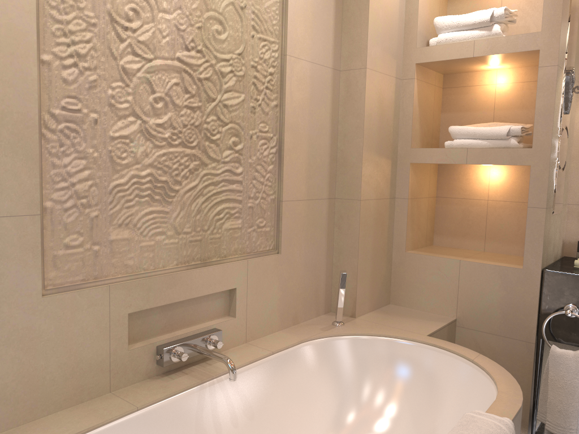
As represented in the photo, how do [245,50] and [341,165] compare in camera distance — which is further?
[341,165]

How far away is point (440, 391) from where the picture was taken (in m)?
2.13

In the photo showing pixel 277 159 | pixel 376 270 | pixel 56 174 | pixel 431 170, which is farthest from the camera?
pixel 431 170

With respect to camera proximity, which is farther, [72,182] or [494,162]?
[494,162]

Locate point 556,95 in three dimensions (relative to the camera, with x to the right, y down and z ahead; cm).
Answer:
(121, -55, 226)

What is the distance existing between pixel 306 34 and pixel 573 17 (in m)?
1.26

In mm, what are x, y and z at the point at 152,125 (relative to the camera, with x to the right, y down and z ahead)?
(-468, -313, 1718)

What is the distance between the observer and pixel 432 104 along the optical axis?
286 centimetres

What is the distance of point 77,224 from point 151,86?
0.52 m

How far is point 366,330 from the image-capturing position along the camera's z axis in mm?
2357

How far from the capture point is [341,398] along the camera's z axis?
2220 mm

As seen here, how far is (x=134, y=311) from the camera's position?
5.55 feet

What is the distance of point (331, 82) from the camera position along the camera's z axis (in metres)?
2.46

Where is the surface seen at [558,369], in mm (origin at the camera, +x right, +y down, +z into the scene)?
(1192, 678, 2224)

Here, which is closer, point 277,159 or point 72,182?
point 72,182

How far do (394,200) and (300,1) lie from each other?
1.15 meters

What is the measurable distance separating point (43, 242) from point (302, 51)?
4.56ft

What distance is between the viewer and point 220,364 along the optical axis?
1.90 m

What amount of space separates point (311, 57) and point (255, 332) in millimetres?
1275

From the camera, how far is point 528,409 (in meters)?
2.40

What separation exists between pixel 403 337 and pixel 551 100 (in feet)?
4.13

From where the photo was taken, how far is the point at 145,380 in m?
1.75

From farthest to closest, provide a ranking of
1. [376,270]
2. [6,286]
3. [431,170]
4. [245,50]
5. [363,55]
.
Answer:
1. [431,170]
2. [376,270]
3. [363,55]
4. [245,50]
5. [6,286]
